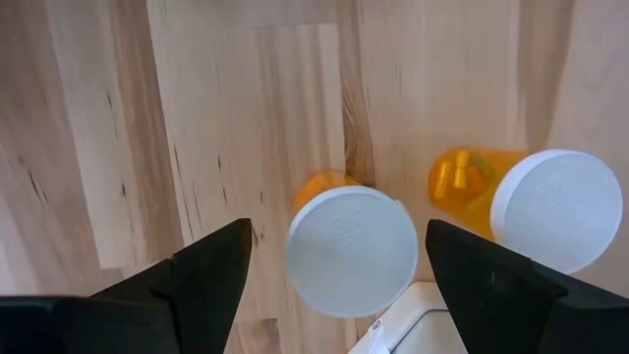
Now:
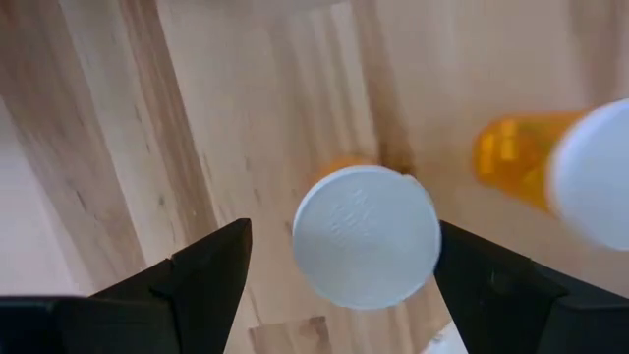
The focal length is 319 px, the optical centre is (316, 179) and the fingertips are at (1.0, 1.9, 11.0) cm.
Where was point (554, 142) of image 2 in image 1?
[500, 176]
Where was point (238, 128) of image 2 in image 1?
[214, 127]
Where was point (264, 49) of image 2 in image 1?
[250, 54]
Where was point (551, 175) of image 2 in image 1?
[494, 205]
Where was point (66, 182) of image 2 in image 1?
[17, 158]
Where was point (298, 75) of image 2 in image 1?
[279, 84]
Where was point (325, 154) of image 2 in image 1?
[297, 164]
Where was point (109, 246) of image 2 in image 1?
[57, 231]
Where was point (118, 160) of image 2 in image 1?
[81, 143]
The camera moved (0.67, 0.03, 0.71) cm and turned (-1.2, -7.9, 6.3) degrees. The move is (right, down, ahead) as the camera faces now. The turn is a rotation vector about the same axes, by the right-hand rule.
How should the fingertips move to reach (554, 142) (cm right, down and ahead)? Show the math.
In image 1: (500, 176)
Lens distortion: small
With the camera's turn undone = (500, 176) rotated by (1.2, 7.9, -6.3) degrees = (562, 144)
Disparity in x = 562 - 554 = 8 px, too small to triangulate
Depth by eye ≈ 9.7 cm
Right of the camera = (x - centre x) * depth / focal length = (554 - 316) * 9.7 / 319 = 7.2 cm
Down from the camera = (y - centre y) * depth / focal length = (142 - 179) * 9.7 / 319 = -1.1 cm
From the fingertips = (right, down, depth) - fingertips = (7.2, -1.1, 9.7) - (1.0, 1.9, 11.0) = (6.2, -3.0, -1.3) cm
If I closed now, would that point be between the fingertips? no
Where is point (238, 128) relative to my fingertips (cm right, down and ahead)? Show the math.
In image 1: (214, 127)
Lens distortion: small
With the camera's turn undone = (214, 127) rotated by (1.2, 7.9, -6.3) degrees = (255, 131)
Disparity in x = 255 - 238 = 17 px
Pixels from centre = 255 - 316 = -61 px
Depth = (focal length * move right - pixels from centre * move ahead) / disparity = (319 * 0.67 - (-61) * 0.71) / 17 = (213.73 - (-43.31)) / 17 = 257.04 / 17 = 15.1 cm
Right of the camera = (x - centre x) * depth / focal length = (238 - 316) * 15.1 / 319 = -3.7 cm
Down from the camera = (y - centre y) * depth / focal length = (128 - 179) * 15.1 / 319 = -2.4 cm
From the fingertips = (right, down, depth) - fingertips = (-3.7, -2.4, 15.1) - (1.0, 1.9, 11.0) = (-4.7, -4.3, 4.1) cm
If I closed now, would that point be between the fingertips? no
